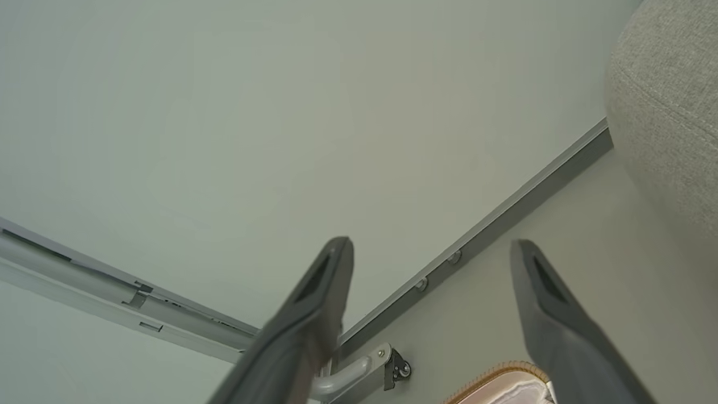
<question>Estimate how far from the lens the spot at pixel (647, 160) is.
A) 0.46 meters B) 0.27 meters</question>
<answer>B</answer>
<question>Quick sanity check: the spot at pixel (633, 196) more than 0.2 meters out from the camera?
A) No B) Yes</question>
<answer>B</answer>
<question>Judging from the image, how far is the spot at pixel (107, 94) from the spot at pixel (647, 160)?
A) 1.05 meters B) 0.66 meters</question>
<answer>B</answer>
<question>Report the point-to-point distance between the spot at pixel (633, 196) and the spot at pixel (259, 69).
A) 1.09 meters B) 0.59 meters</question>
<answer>B</answer>
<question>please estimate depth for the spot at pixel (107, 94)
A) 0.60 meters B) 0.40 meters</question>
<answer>A</answer>
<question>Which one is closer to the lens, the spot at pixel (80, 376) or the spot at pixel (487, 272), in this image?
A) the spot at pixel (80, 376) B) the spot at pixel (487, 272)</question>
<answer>A</answer>
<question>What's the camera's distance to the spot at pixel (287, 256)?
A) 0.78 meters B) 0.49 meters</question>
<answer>A</answer>
